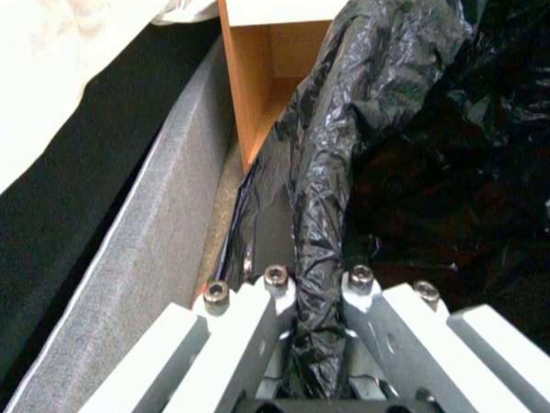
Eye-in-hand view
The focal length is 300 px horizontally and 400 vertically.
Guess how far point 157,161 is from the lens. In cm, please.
~45.9cm.
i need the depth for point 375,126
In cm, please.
~12.7cm.
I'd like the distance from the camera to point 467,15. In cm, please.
~14.0cm.
